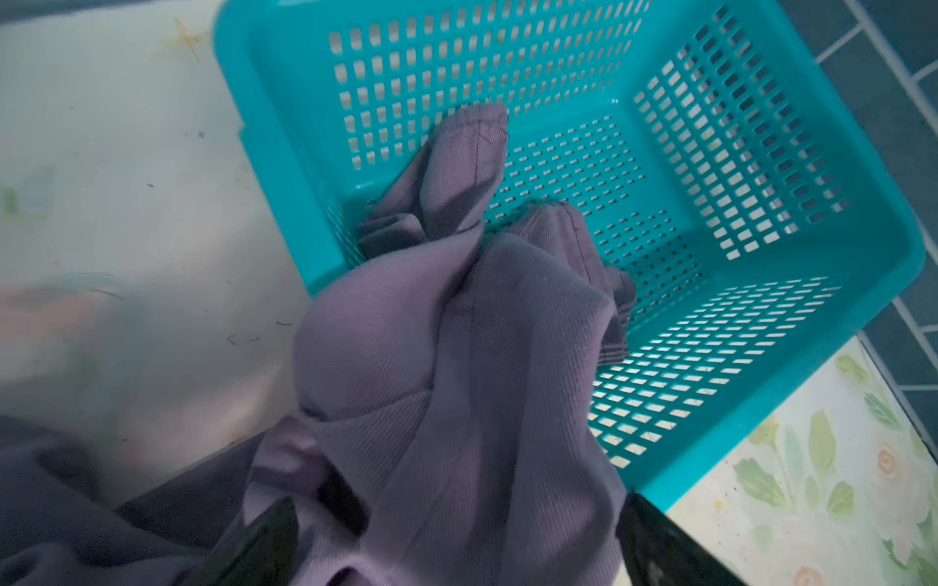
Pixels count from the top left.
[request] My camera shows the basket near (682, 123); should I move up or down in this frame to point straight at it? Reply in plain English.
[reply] Shift up.
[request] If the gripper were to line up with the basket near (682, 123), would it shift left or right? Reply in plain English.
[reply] The answer is right.
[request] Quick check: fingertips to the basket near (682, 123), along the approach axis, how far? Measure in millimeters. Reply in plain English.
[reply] It's 256 millimeters.
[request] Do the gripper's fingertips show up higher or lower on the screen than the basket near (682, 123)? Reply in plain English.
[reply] The gripper's fingertips are lower in the frame.
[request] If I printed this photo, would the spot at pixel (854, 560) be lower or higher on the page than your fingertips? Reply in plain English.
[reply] The spot at pixel (854, 560) is lower in the photo.
